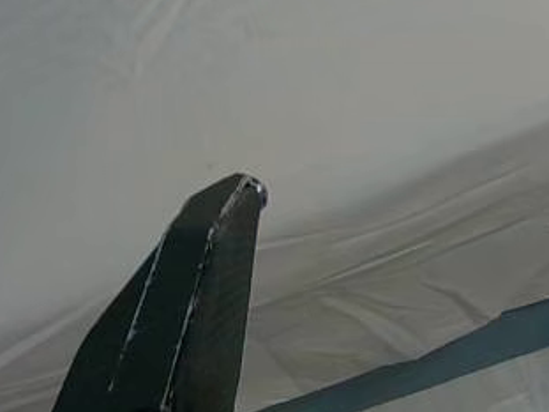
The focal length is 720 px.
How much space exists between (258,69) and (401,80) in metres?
0.093

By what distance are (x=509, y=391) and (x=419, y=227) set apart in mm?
394

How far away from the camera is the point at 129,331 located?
0.077 m

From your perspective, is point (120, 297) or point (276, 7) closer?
point (120, 297)

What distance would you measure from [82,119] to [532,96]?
11.23 inches

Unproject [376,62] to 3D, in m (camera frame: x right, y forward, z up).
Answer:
(0.063, 0.424, 0.089)

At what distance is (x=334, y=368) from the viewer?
0.525 meters

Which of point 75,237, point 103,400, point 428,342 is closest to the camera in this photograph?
point 103,400

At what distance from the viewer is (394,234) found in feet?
1.355

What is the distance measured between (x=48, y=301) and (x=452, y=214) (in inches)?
9.53

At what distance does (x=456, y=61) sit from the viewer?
410 millimetres

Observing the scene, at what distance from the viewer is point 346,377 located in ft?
1.754

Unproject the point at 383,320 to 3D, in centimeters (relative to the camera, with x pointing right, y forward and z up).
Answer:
(7.4, 47.9, -7.6)

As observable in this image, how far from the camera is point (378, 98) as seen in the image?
415 millimetres

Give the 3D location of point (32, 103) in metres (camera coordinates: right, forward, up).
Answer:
(-0.161, 0.490, 0.070)

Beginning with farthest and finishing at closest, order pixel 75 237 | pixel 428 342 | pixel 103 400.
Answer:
1. pixel 428 342
2. pixel 75 237
3. pixel 103 400

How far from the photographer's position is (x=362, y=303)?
0.459 m

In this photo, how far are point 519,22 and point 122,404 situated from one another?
1.308 ft

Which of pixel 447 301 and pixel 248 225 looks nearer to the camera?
pixel 248 225

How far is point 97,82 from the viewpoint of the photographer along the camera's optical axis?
481 millimetres

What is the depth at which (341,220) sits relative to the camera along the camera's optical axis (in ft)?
1.322

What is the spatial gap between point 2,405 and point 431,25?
35.5 centimetres

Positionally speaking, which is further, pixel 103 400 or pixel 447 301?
pixel 447 301
